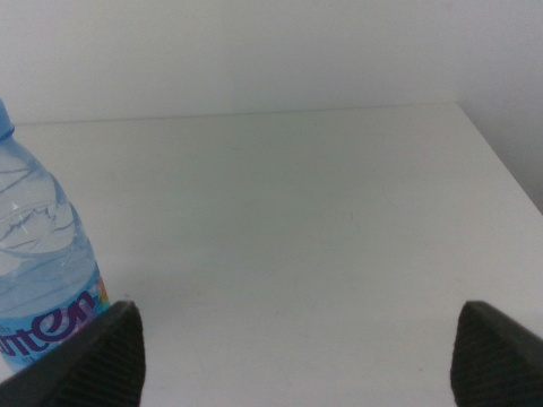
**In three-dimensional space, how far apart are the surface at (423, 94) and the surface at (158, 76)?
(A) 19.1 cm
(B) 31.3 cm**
B

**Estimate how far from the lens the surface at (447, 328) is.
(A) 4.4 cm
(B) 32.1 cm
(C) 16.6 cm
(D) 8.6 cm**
B

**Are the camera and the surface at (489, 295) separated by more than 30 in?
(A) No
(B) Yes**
A

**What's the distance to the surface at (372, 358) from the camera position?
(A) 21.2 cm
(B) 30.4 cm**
B

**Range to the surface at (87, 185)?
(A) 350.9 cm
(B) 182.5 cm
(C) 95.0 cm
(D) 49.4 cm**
D

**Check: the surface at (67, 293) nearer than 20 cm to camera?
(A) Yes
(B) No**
B

